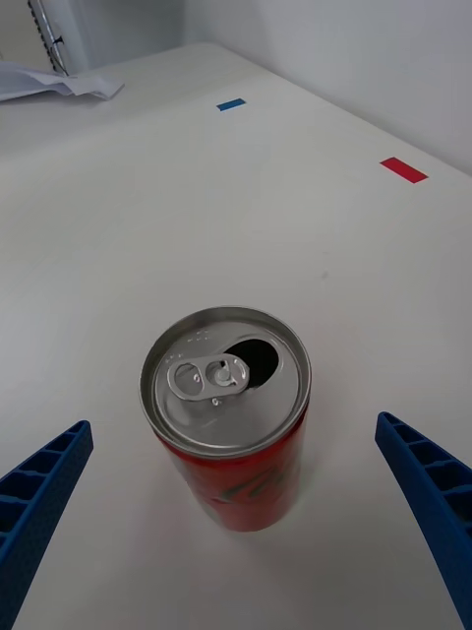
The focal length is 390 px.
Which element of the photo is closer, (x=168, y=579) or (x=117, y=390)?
(x=168, y=579)

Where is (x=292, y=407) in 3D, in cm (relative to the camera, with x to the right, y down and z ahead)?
(1.6, 2.5, 10.8)

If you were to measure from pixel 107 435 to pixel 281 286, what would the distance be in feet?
0.496

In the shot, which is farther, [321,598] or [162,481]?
[162,481]

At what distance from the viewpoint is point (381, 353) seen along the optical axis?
9.27 inches

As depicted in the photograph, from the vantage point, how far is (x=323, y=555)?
0.563ft

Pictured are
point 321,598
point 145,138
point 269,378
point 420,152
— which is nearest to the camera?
point 269,378

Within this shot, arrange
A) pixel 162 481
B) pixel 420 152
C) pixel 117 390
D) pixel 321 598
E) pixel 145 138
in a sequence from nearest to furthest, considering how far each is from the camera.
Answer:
pixel 321 598, pixel 162 481, pixel 117 390, pixel 420 152, pixel 145 138

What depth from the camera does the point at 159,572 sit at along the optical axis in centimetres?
17.3

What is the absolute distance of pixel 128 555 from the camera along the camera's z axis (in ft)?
0.585

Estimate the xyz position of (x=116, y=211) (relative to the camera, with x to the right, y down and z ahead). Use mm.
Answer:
(-110, -98, 359)

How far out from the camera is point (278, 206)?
341 millimetres

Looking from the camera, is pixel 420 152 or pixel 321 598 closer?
pixel 321 598

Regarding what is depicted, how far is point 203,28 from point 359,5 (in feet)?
1.335

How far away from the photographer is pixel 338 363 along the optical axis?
0.234 meters

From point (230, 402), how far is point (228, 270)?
0.194m

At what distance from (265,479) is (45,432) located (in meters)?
0.158

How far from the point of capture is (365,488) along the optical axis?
18.8cm

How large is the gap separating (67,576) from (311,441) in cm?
13.2

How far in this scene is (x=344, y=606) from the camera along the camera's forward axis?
0.159 m

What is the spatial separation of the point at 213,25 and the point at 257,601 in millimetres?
788

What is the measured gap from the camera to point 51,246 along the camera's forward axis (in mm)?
334

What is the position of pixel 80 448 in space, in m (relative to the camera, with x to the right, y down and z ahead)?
(-0.055, 0.047, 0.137)
